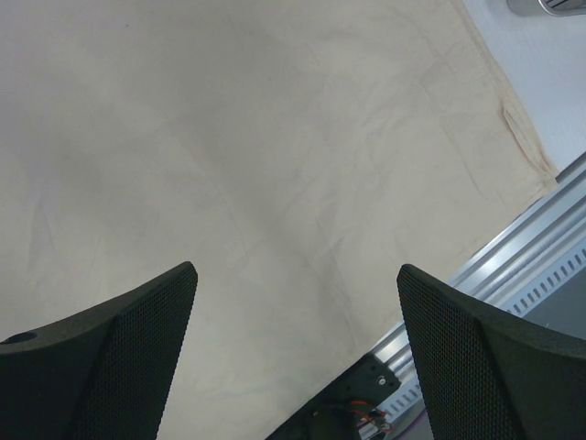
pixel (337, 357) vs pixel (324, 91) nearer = pixel (324, 91)
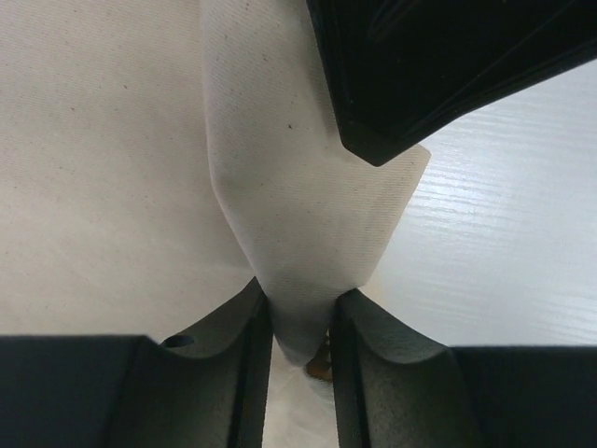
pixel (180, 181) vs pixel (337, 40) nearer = pixel (337, 40)
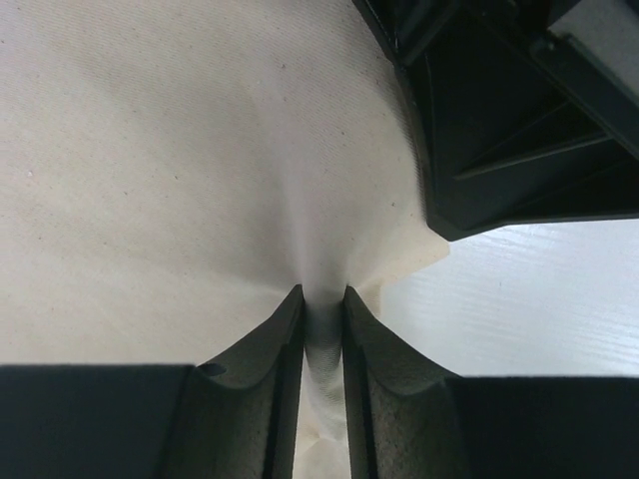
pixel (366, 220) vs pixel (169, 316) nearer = pixel (366, 220)
